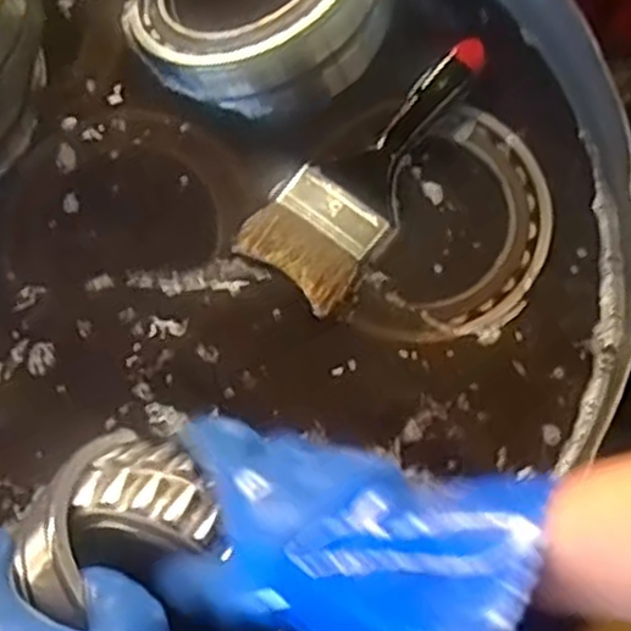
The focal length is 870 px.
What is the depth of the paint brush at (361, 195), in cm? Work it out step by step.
Opposite edges: (476, 37), (287, 277)
True span parallel to the image plane ~ 19.4 cm
Span in pixels = sqrt((476 - 287)**2 + (277 - 37)**2) = 305 px
Distance = focal length * true span / span in pixels = 870 * 19.4 / 305 = 55.3 cm
